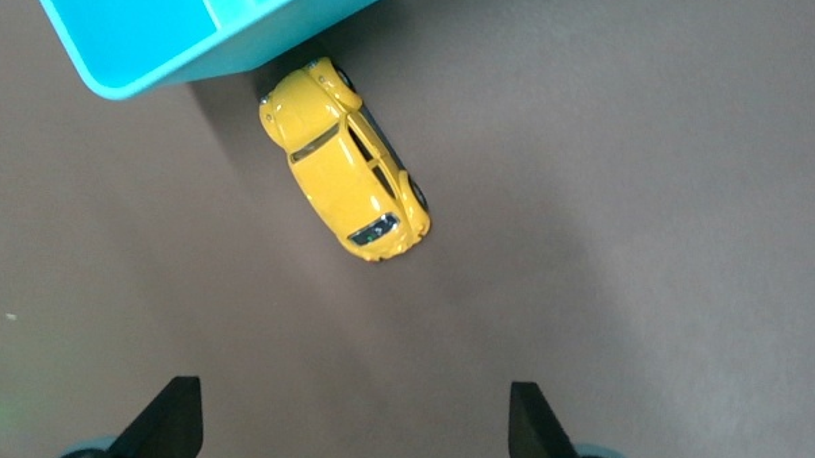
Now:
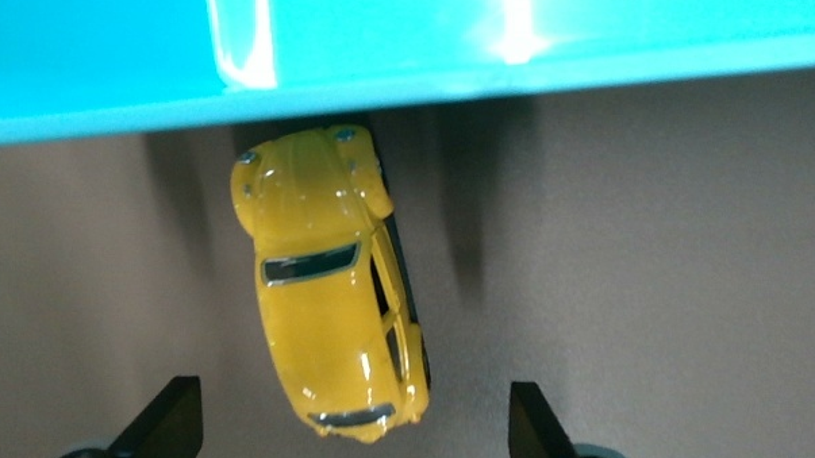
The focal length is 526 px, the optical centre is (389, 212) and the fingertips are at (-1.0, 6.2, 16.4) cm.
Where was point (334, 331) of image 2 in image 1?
[340, 175]
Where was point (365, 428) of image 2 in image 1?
[389, 238]
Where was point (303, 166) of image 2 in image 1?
[295, 91]
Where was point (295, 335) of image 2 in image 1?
[319, 186]
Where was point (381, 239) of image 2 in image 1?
[356, 118]
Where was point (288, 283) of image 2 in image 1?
[305, 158]
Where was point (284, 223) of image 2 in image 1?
[294, 128]
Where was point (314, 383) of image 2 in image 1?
[340, 211]
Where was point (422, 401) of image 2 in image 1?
[422, 217]
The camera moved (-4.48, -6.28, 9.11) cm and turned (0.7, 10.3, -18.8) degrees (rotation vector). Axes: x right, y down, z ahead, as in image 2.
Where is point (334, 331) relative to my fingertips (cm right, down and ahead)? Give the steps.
In image 1: (340, 175)
Lens distortion: small
Without the rotation = (340, 175) rotated by (-0.7, -10.3, 18.8) degrees = (258, 150)
Parallax in y = 150 - 331 = -181 px
Pixels from centre = 150 - 212 = -62 px
Depth = (focal length * move down - pixels from centre * move ahead) / parallax = (526 * (-6.28) - (-62) * 9.11) / (-181) = (-3303.28 - (-564.82)) / (-181) = -2738.46 / (-181) = 15.1 cm
Right of the camera = (x - centre x) * depth / focal length = (334 - 389) * 15.1 / 526 = -1.6 cm
Down from the camera = (y - centre y) * depth / focal length = (331 - 212) * 15.1 / 526 = 3.4 cm
From the fingertips = (right, down, depth) - fingertips = (-1.6, 3.4, 15.1) - (-1.0, 6.2, 16.4) = (-0.6, -2.8, -1.3) cm
Between the fingers? no
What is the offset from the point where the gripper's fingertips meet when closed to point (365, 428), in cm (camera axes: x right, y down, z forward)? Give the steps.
In image 1: (389, 238)
Lens distortion: small
Without the rotation = (389, 238) rotated by (-0.7, -10.3, 18.8) degrees = (285, 228)
Parallax in y = 228 - 428 = -200 px
Pixels from centre = 228 - 212 = 16 px
Depth = (focal length * move down - pixels from centre * move ahead) / parallax = (526 * (-6.28) - 16 * 9.11) / (-200) = (-3303.28 - 145.76) / (-200) = -3449.04 / (-200) = 17.2 cm
Right of the camera = (x - centre x) * depth / focal length = (365 - 389) * 17.2 / 526 = -0.8 cm
Down from the camera = (y - centre y) * depth / focal length = (428 - 212) * 17.2 / 526 = 7.1 cm
From the fingertips = (right, down, depth) - fingertips = (-0.8, 7.1, 17.2) - (-1.0, 6.2, 16.4) = (0.2, 0.9, 0.8) cm
Between the fingers? maybe
